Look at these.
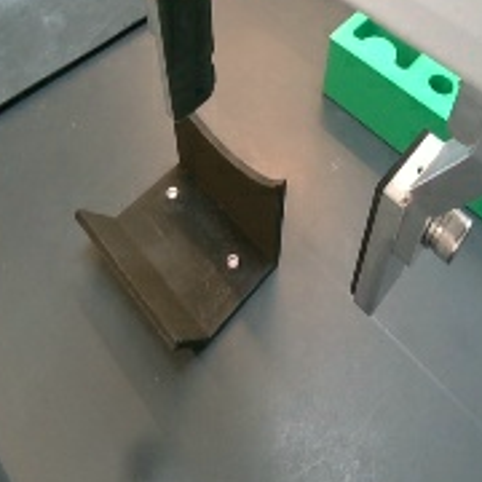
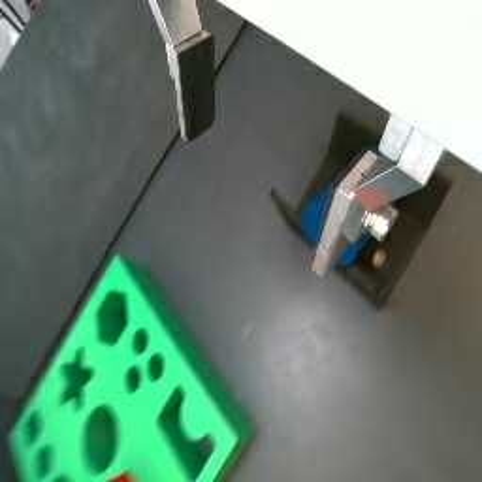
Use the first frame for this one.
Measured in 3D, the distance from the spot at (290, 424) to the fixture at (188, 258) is 125 millimetres.
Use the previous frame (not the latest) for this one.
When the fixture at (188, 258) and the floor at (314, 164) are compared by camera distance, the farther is the floor.
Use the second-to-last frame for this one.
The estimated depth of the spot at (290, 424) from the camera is 282 millimetres.
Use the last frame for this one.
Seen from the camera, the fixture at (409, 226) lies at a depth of 292 millimetres.
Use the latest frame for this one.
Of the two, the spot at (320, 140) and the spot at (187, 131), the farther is the spot at (320, 140).
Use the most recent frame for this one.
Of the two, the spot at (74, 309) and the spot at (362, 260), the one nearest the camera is the spot at (362, 260).
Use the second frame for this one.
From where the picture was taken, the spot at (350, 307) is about 304 millimetres away.
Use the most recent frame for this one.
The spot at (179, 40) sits 142 millimetres from the camera.
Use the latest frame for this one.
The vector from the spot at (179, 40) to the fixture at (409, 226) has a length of 257 millimetres.
